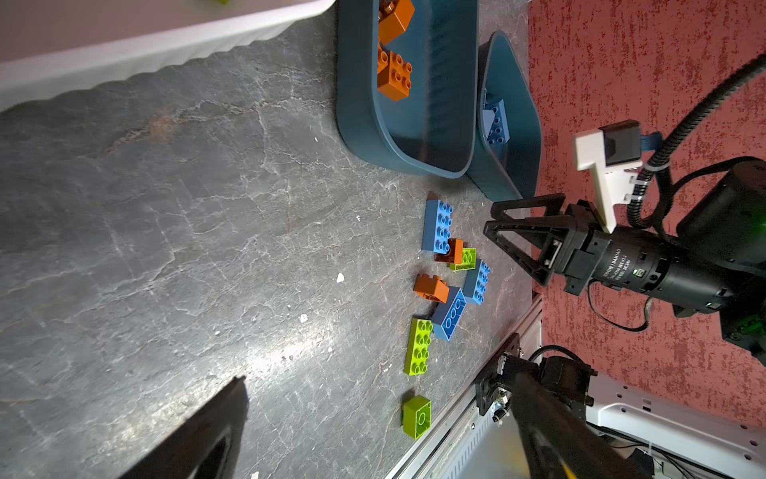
TCP-closest the blue brick at pixel (474, 288) or the lime green lego at pixel (421, 326)	The lime green lego
the orange lego at pixel (432, 288) lateral position vs fingertips	Right: 68 mm
the blue lego at pixel (448, 313) along-axis offset from the fingertips	225 mm
hand lateral shift for the blue lego at pixel (448, 313)	Right: 97 mm
the orange lego at pixel (432, 288) ahead of fingertips along the gripper's pointing direction	209 mm
